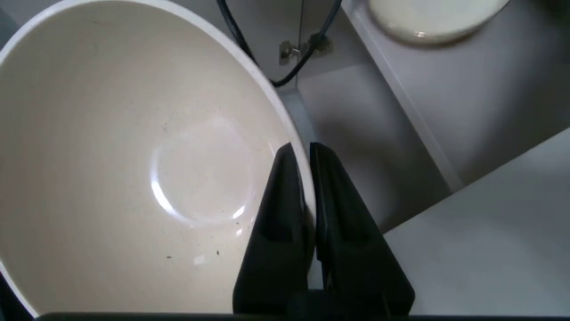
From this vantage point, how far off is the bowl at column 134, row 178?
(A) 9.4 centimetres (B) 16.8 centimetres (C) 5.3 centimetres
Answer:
(B) 16.8 centimetres
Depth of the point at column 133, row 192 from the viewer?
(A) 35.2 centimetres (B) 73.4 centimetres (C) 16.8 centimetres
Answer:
(C) 16.8 centimetres
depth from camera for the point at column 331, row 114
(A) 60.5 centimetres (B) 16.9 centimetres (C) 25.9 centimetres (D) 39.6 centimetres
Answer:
(A) 60.5 centimetres
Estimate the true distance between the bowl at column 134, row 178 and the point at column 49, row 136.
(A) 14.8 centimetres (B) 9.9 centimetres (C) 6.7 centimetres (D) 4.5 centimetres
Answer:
(D) 4.5 centimetres
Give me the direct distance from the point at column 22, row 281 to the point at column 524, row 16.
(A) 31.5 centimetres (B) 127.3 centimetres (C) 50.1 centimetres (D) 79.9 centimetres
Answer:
(C) 50.1 centimetres
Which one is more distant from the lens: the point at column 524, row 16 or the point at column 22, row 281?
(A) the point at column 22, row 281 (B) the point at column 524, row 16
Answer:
(B) the point at column 524, row 16
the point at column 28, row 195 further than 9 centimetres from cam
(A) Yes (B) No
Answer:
(A) Yes
